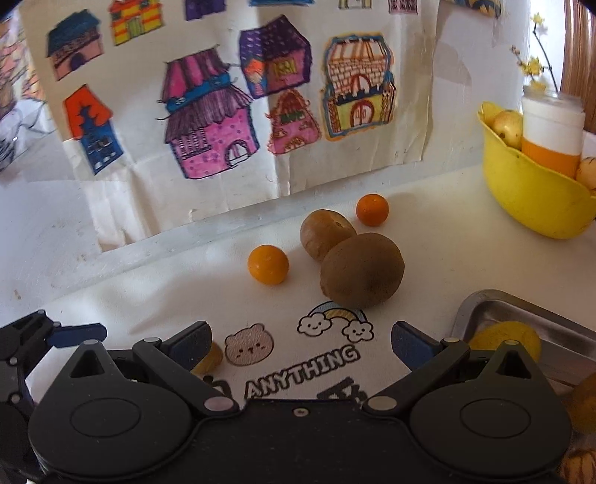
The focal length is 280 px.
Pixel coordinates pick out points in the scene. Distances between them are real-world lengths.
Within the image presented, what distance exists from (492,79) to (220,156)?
14.24 inches

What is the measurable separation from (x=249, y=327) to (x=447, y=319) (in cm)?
16.2

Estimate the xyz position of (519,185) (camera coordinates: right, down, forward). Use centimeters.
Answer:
(22.7, -7.3, 21.6)

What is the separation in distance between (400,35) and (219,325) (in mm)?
318

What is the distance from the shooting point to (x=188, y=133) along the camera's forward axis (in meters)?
0.206

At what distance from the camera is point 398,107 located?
24.9 cm

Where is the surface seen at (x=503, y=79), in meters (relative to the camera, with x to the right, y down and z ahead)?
(0.282, -0.248, 0.251)

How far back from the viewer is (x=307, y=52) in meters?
0.188

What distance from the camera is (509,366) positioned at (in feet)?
0.220

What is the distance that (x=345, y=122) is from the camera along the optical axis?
0.795ft

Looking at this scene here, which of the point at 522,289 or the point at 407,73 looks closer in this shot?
the point at 522,289

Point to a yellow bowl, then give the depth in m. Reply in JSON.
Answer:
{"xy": [528, 200], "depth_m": 0.215}

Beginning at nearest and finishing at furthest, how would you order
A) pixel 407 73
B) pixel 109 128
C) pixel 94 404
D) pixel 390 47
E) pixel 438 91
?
pixel 94 404 → pixel 109 128 → pixel 390 47 → pixel 407 73 → pixel 438 91

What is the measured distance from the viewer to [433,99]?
0.260m

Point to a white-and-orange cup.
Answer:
(552, 135)

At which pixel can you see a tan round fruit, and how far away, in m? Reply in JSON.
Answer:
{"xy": [324, 232], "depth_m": 0.227}

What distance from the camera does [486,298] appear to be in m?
0.193

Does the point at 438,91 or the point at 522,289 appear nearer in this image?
the point at 522,289

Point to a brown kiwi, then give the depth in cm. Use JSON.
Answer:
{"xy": [362, 270], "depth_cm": 18.8}

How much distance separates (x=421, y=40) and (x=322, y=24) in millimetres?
113

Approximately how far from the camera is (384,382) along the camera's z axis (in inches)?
6.94
